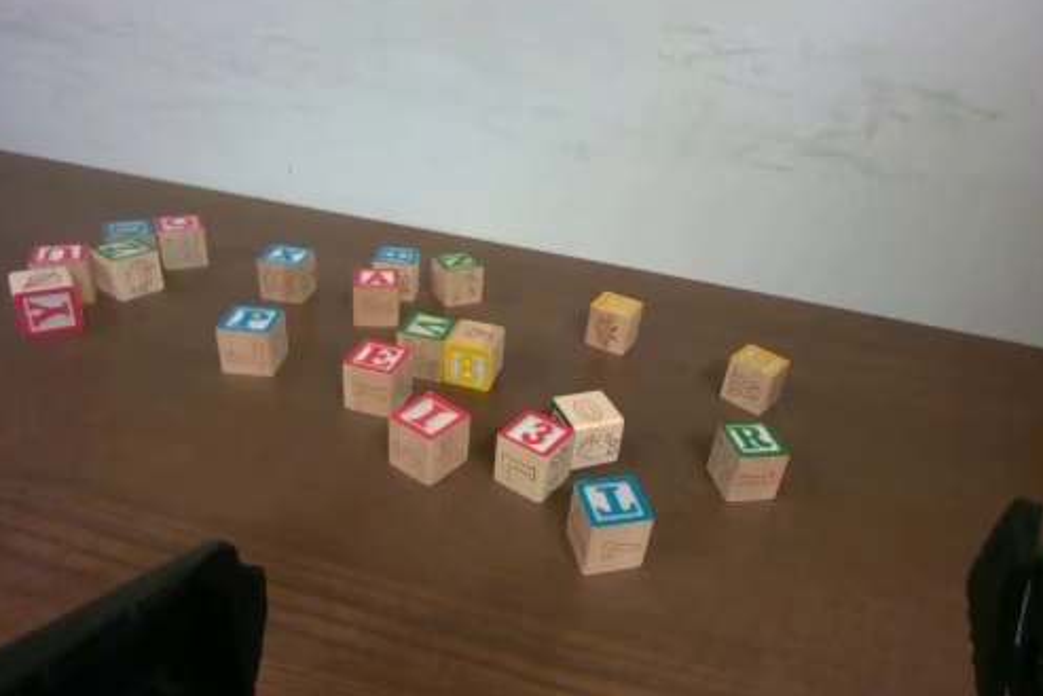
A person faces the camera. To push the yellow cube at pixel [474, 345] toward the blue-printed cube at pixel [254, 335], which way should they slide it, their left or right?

Right

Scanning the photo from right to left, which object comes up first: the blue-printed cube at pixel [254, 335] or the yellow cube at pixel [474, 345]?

The yellow cube

